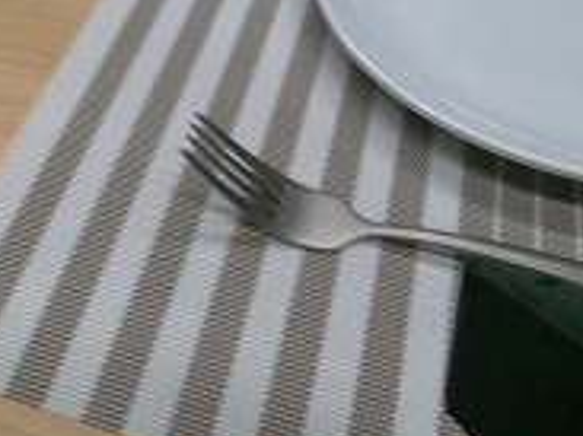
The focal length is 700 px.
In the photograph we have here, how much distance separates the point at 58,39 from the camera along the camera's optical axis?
10.46 inches

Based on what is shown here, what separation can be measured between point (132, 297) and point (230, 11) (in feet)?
0.47

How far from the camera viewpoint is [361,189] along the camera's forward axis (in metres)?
0.24

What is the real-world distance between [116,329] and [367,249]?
8.4cm

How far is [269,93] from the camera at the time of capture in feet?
0.87

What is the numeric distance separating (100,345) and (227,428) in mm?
43

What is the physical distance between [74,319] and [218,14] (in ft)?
0.50

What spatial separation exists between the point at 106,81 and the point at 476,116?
0.426 ft

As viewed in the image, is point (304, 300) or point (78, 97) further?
point (78, 97)

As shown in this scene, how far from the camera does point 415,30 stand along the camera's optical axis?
0.29m

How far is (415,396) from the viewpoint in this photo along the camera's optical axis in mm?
201

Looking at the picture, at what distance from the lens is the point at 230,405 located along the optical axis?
188 millimetres

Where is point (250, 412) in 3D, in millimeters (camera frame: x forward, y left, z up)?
(188, 12, -53)

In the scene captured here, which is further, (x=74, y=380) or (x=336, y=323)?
(x=336, y=323)

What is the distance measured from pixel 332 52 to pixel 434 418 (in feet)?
0.49

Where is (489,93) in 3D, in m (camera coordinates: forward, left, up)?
(0.278, -0.070, 0.045)

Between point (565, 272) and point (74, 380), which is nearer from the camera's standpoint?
point (74, 380)

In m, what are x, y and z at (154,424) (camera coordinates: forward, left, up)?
(0.180, 0.036, -0.055)

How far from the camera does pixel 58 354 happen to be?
7.32 inches

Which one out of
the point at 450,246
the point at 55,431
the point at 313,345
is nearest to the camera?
the point at 55,431

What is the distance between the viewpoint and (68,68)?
25.6 cm

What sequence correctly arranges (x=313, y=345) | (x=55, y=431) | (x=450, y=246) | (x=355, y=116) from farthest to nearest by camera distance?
(x=355, y=116) > (x=450, y=246) > (x=313, y=345) > (x=55, y=431)

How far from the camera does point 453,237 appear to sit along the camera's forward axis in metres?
0.23
